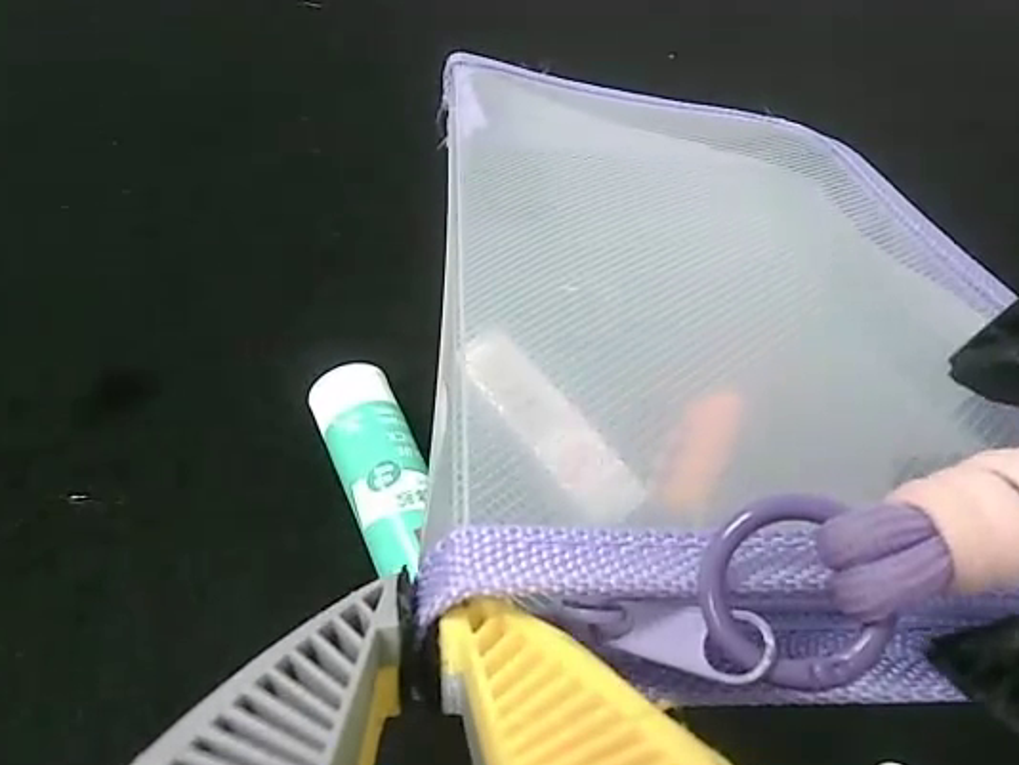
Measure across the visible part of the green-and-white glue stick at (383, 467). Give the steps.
True size ≈ 1.9 cm
Endpoints: (342, 484), (420, 453)
Size in the image = √((420 − 342)² + (484 − 453)²) = 84 px
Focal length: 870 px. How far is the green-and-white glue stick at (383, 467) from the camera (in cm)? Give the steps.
Depth = focal length × true size ÷ size in the image = 870 × 1.9 ÷ 84 = 19.7 cm
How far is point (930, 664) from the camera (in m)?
0.150
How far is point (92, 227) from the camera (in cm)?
25.9
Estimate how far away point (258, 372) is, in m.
0.232
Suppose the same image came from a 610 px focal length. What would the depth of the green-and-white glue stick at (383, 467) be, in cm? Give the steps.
Depth = focal length × true size ÷ size in the image = 610 × 1.9 ÷ 84 = 13.8 cm
